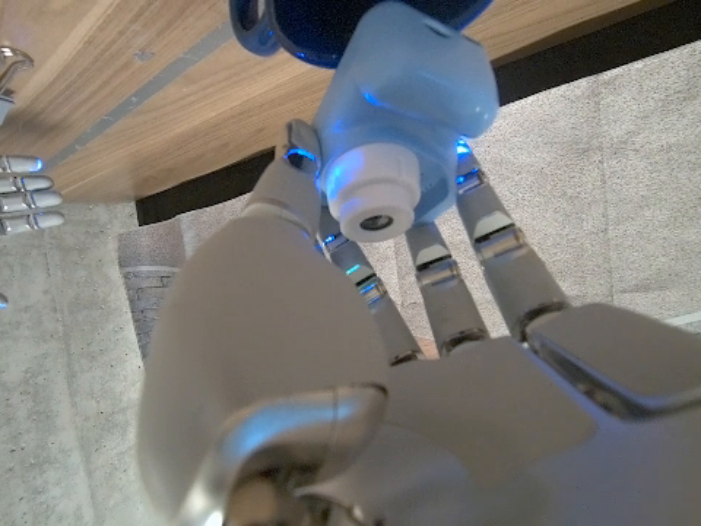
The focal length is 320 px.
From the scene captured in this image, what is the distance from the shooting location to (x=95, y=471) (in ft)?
2.385

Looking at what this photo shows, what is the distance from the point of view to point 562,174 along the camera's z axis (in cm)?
35.1

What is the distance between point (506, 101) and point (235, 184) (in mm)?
461

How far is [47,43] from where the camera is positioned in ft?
0.802

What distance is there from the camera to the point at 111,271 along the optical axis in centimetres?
78.7

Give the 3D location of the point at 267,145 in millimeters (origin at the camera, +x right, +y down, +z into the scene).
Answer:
(-144, -184, 553)

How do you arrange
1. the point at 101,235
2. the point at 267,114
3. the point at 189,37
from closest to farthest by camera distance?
1. the point at 189,37
2. the point at 267,114
3. the point at 101,235

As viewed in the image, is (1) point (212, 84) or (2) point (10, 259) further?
(2) point (10, 259)

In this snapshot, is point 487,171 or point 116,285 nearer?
point 487,171

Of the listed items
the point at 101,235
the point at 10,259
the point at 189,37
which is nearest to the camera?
the point at 189,37

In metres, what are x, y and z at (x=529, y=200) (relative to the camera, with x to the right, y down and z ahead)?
(0.187, -0.059, 0.366)

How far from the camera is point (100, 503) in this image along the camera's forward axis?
0.733 metres

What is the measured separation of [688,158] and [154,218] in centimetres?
90.5

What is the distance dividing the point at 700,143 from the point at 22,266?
3.473ft

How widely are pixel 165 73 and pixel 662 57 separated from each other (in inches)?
17.53

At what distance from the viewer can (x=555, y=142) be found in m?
0.351

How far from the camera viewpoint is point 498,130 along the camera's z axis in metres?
0.374

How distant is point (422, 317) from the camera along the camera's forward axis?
433mm

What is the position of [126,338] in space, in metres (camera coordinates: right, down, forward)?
(-0.602, 0.185, 0.806)

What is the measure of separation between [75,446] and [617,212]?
1069 millimetres

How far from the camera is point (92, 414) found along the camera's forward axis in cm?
72.7

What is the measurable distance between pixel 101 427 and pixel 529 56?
1074 millimetres
